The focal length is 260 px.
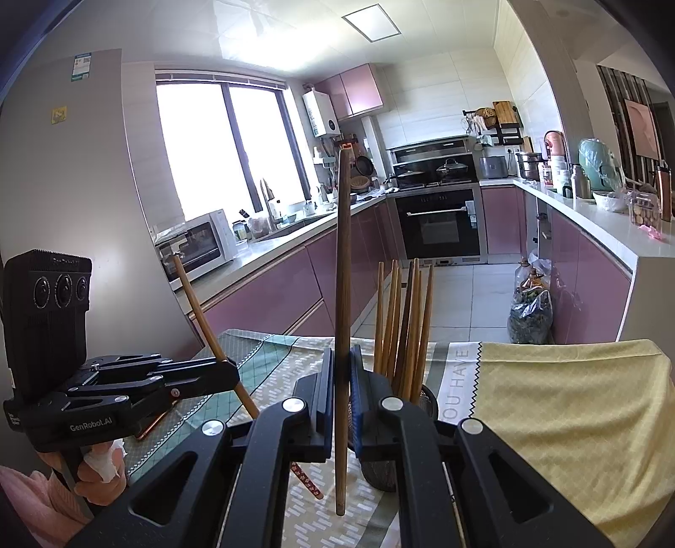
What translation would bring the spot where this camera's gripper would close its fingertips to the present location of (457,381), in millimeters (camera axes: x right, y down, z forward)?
(159, 84, 177)

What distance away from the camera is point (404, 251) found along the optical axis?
8.157 feet

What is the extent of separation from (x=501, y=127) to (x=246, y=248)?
261.5 centimetres

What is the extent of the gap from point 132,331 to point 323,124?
2.47 metres

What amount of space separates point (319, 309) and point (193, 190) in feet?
3.63

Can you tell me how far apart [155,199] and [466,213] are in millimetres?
2327

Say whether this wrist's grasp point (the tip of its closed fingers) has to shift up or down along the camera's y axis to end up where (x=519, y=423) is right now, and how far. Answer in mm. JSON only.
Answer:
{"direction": "down", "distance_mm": 113}

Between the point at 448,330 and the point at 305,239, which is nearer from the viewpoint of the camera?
the point at 305,239

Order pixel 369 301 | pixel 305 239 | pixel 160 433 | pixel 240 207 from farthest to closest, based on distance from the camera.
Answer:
pixel 369 301
pixel 240 207
pixel 305 239
pixel 160 433

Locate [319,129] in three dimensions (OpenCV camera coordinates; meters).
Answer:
(-0.188, -1.625, 2.212)

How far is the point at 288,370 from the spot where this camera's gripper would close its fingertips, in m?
0.33

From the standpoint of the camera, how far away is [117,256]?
0.47 metres

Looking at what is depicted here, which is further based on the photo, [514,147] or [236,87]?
[514,147]

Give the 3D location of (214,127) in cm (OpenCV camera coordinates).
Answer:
(-90.4, -120.8, 145.3)

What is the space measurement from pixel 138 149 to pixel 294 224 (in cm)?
116.8

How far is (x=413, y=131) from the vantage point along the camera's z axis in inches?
91.40

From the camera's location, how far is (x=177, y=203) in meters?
1.17

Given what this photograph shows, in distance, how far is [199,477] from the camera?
0.142ft

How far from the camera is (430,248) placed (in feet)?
7.72

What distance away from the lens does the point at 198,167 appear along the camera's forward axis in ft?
4.56

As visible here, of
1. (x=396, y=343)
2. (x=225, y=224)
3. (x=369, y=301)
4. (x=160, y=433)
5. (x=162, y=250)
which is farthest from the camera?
(x=369, y=301)

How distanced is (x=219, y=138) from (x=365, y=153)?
171.3cm

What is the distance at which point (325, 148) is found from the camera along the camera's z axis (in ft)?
7.81

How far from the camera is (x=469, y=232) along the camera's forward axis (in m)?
2.09

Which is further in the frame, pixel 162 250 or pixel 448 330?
pixel 448 330

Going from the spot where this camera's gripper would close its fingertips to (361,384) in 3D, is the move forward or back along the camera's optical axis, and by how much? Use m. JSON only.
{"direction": "back", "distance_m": 0.041}

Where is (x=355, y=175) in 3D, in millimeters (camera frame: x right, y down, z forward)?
(195, -1306, 2684)
